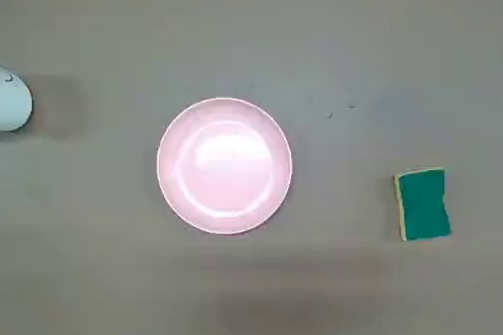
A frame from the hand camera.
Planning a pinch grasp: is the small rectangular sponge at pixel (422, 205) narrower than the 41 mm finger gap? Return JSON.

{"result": false}

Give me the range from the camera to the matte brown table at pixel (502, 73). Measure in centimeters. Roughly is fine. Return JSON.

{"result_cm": 56}

